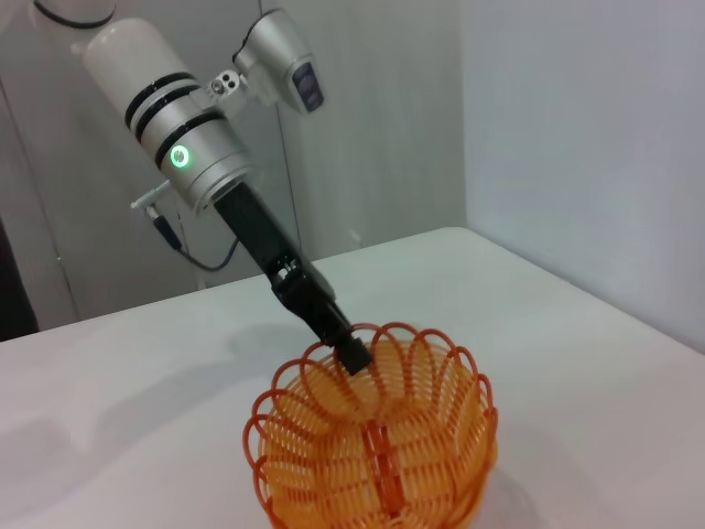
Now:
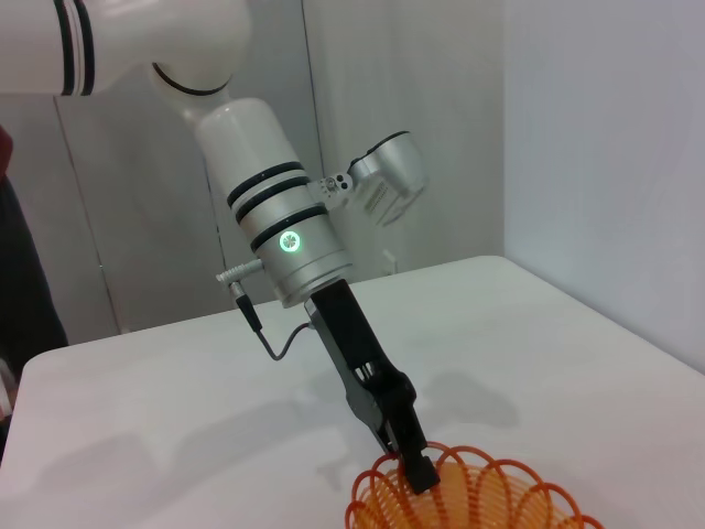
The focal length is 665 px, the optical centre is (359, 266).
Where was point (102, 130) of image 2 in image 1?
[52, 117]
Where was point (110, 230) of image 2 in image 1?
[66, 220]
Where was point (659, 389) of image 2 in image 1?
[621, 351]
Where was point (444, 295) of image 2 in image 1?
[407, 269]
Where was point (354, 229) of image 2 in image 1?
[318, 210]
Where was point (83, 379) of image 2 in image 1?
[34, 370]
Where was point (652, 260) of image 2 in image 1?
[611, 223]
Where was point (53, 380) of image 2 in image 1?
[3, 373]
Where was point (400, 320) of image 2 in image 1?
[363, 295]
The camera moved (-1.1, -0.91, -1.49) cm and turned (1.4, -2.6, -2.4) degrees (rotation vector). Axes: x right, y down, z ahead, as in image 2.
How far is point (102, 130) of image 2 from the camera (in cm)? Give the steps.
Match in image 1: (52, 117)
Lens distortion: small
With the camera's turn undone = (52, 117) rotated by (-1.4, 2.6, 2.4) degrees = (95, 125)
Shift in x = 95 - 102 = -7 px, too small to triangulate
Depth ~ 174.7 cm
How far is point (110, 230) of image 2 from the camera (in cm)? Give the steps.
Match in image 1: (66, 220)
Lens distortion: small
With the camera's turn undone = (66, 220) rotated by (-1.4, 2.6, 2.4) degrees = (104, 226)
Shift in x = 104 - 110 = -6 px, too small to triangulate
Depth ~ 185.5 cm
